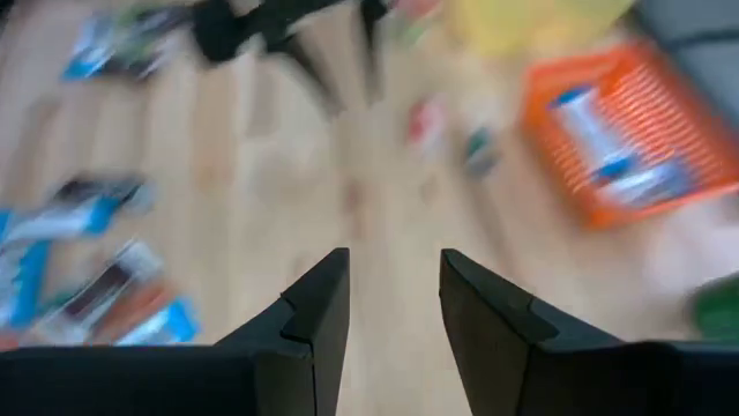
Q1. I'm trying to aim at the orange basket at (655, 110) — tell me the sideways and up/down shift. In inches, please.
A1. right 9.4 inches / up 0.8 inches

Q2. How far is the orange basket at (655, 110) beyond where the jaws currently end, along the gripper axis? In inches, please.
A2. 9.4 inches

